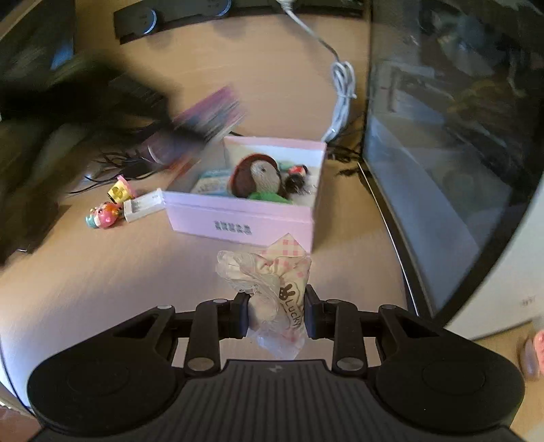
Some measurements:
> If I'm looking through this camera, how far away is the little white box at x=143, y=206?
Approx. 37.1 centimeters
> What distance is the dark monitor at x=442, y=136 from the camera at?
Approx. 16.2 centimeters
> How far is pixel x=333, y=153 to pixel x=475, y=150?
Approx. 35.2 centimeters
